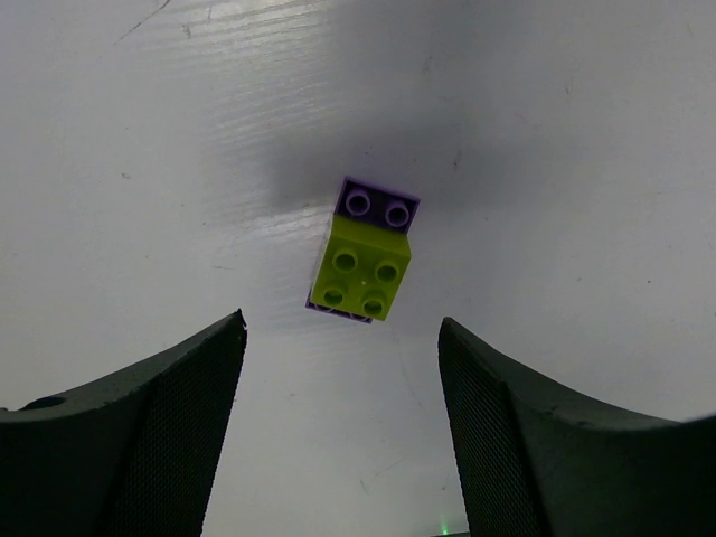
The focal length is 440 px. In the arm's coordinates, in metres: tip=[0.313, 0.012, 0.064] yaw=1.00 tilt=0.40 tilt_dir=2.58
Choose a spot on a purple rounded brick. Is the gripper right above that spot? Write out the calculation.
Purple rounded brick: at (356, 200)
Spot straight below the gripper: (341, 293)
Gap right in the picture ≈ 0.005 m
Gap up in the picture ≈ 0.029 m
Picture right, in the arm's axes = (cos(yaw), sin(yaw)) = (cos(1.00), sin(1.00)) = (0.540, 0.841)
Picture up, in the arm's axes = (-sin(yaw), cos(yaw)) = (-0.841, 0.540)
Move = gap right × picture right + gap up × picture up = 0.005 × (0.540, 0.841) + 0.029 × (-0.841, 0.540) = (-0.022, 0.020) m
New position = tip + move = (0.313, 0.012) + (-0.022, 0.020) = (0.291, 0.032) m
Distance to move = √((-0.022)² + 0.020²) = 0.030 m
Lined up (within 0.02 m)? 0.030 ≥ 0.02, so no
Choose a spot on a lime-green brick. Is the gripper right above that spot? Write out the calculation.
Lime-green brick: at (364, 265)
Spot straight below the gripper: (341, 293)
Gap right in the picture ≈ 0.008 m
Gap up in the picture ≈ 0.011 m
Picture right, in the arm's axes = (cos(yaw), sin(yaw)) = (cos(1.00), sin(1.00)) = (0.540, 0.841)
Picture up, in the arm's axes = (-sin(yaw), cos(yaw)) = (-0.841, 0.540)
Move = gap right × picture right + gap up × picture up = 0.008 × (0.540, 0.841) + 0.011 × (-0.841, 0.540) = (-0.005, 0.013) m
New position = tip + move = (0.313, 0.012) + (-0.005, 0.013) = (0.308, 0.025) m
Distance to move = √((-0.005)² + 0.013²) = 0.014 m
Lined up (within 0.02 m)? 0.014 < 0.02, so yes
